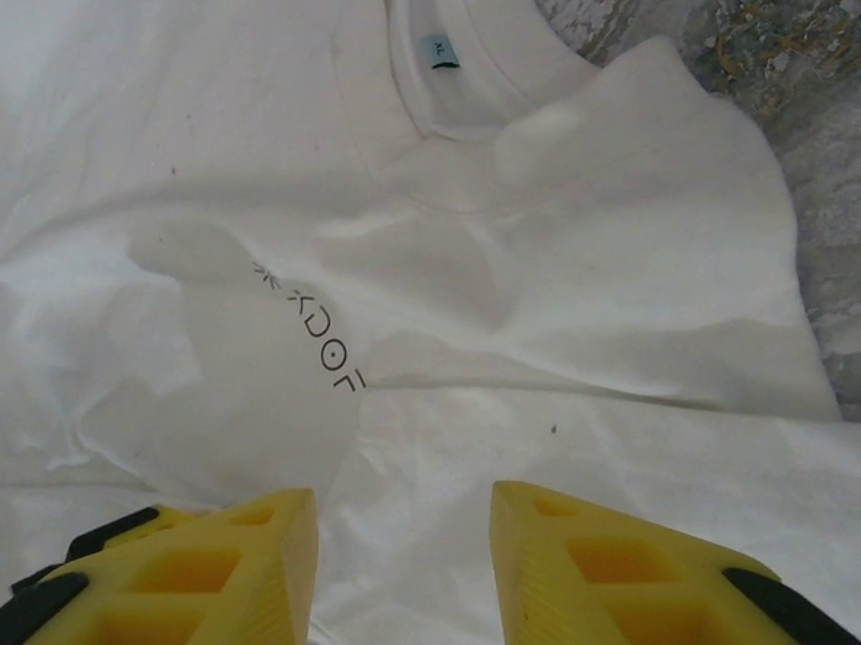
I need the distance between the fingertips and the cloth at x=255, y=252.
It's 20.3 cm.

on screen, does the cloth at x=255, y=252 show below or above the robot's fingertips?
In the picture, the cloth at x=255, y=252 is above the robot's fingertips.

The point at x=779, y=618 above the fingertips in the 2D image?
No.

